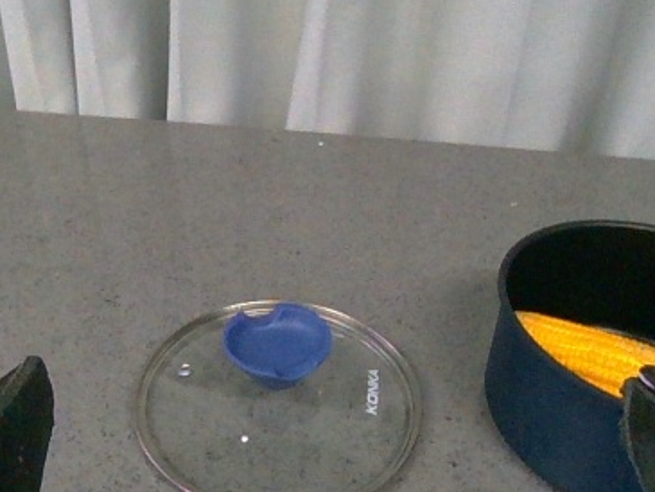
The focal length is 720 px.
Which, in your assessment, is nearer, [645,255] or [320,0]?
[645,255]

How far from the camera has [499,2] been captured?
0.658 metres

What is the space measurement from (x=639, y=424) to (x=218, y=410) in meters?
0.341

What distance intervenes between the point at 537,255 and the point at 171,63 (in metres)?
0.435

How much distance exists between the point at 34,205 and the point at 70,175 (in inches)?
2.50

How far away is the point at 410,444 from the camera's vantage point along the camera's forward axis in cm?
40.4

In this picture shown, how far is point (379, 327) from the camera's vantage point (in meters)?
0.492

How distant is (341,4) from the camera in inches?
26.60

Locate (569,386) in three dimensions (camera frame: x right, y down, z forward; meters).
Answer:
(0.113, 0.066, 0.348)

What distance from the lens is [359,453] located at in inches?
15.65

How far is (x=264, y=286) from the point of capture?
0.525m

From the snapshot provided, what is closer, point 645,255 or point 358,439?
point 358,439

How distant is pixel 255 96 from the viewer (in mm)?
751

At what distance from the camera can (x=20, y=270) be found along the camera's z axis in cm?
52.6

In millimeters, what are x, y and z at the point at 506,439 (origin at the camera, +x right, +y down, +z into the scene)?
(99, 108, 410)

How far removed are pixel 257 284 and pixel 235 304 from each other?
0.104ft

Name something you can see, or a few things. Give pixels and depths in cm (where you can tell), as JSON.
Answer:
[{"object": "pot", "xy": [591, 424]}, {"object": "lid", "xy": [277, 412], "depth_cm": 41.9}]

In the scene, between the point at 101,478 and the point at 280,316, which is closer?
the point at 101,478
